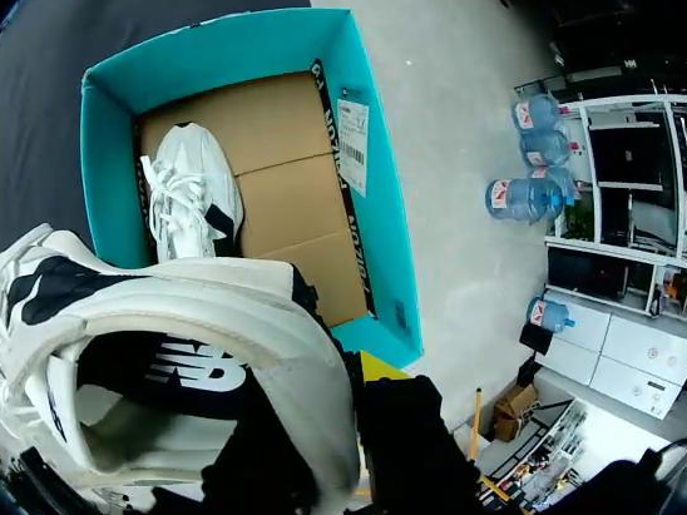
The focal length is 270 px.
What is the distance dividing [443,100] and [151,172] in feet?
5.227

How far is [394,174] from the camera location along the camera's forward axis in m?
0.236

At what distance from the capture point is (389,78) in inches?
45.59

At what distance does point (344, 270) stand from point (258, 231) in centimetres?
13.7

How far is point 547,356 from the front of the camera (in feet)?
6.535

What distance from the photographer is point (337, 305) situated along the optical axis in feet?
1.299

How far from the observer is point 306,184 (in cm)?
35.5

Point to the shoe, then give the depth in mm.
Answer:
(174,325), 60 mm

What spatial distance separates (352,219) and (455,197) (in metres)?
1.276

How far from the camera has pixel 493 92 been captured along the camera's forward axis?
4.711ft

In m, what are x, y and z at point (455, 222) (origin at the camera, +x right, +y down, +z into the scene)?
(0.661, -0.206, 1.447)

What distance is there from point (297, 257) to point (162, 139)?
26.0cm

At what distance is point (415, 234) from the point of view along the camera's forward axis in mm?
1352

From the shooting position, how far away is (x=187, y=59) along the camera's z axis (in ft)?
0.609

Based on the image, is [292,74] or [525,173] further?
[525,173]

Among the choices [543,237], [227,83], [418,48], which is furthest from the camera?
[543,237]

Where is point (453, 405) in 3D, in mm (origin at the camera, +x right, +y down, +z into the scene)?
(895, 1208, 1773)

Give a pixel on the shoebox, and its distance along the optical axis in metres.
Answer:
(389, 216), 0.267 metres

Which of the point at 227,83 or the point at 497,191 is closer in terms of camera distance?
the point at 227,83
